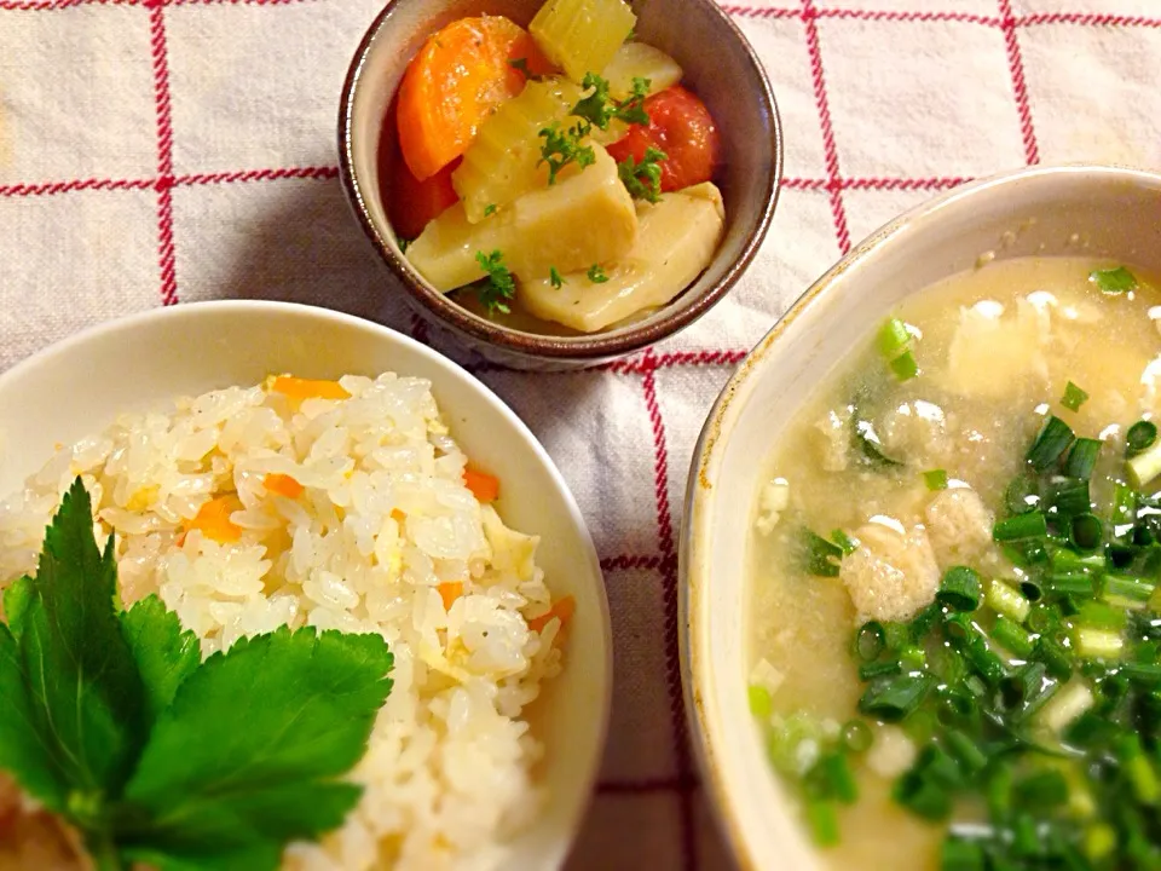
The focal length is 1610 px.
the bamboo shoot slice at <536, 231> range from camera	29.8 centimeters
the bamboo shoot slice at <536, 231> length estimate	4.2 centimeters
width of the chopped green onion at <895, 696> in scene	0.7 centimeters
